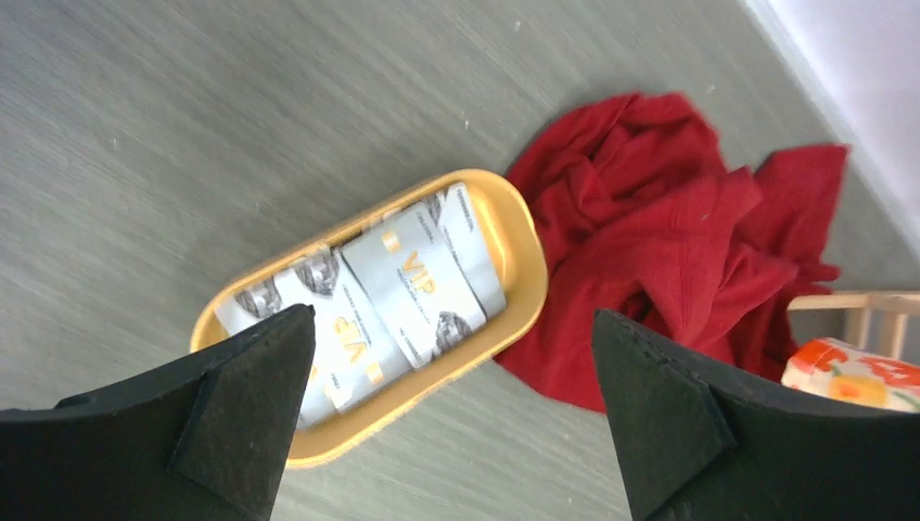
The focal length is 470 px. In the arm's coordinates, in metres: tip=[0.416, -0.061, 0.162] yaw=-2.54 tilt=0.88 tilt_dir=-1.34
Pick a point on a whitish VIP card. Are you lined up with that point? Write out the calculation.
Whitish VIP card: at (400, 263)
Where the gripper would land, going straight down: (365, 281)
Offset right in the picture ≈ 0.020 m
Offset up in the picture ≈ 0.009 m
Picture right, in the arm's axes = (cos(yaw), sin(yaw)) = (cos(-2.54), sin(-2.54)) = (-0.824, -0.566)
Picture up, in the arm's axes = (-sin(yaw), cos(yaw)) = (0.566, -0.824)
Move = offset right × picture right + offset up × picture up = 0.020 × (-0.824, -0.566) + 0.009 × (0.566, -0.824) = (-0.011, -0.019) m
Target = tip + move = (0.416, -0.061) + (-0.011, -0.019) = (0.405, -0.080) m
Length of the move = √((-0.011)² + (-0.019)²) = 0.022 m
Lined up (within 0.02 m)? 0.022 ≥ 0.02, so no
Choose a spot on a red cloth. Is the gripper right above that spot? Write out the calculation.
Red cloth: at (685, 241)
Where the gripper would land, going straight down: (365, 281)
Offset right in the picture ≈ 0.156 m
Offset up in the picture ≈ 0.023 m
Picture right, in the arm's axes = (cos(yaw), sin(yaw)) = (cos(-2.54), sin(-2.54)) = (-0.824, -0.566)
Picture up, in the arm's axes = (-sin(yaw), cos(yaw)) = (0.566, -0.824)
Move = offset right × picture right + offset up × picture up = 0.156 × (-0.824, -0.566) + 0.023 × (0.566, -0.824) = (-0.116, -0.107) m
Target = tip + move = (0.416, -0.061) + (-0.116, -0.107) = (0.300, -0.168) m
Length of the move = √((-0.116)² + (-0.107)²) = 0.158 m
Lined up (within 0.02 m)? 0.158 ≥ 0.02, so no
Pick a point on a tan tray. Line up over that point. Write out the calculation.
Tan tray: at (323, 442)
Where the gripper would land, going straight down: (365, 281)
Offset right in the picture ≈ -0.027 m
Offset up in the picture ≈ -0.082 m
Picture right, in the arm's axes = (cos(yaw), sin(yaw)) = (cos(-2.54), sin(-2.54)) = (-0.824, -0.566)
Picture up, in the arm's axes = (-sin(yaw), cos(yaw)) = (0.566, -0.824)
Move = offset right × picture right + offset up × picture up = -0.027 × (-0.824, -0.566) + (-0.082) × (0.566, -0.824) = (-0.024, 0.083) m
Target = tip + move = (0.416, -0.061) + (-0.024, 0.083) = (0.392, 0.022) m
Length of the move = √((-0.024)² + 0.083²) = 0.086 m
Lined up before the move (within 0.02 m)? 0.086 ≥ 0.02, so no
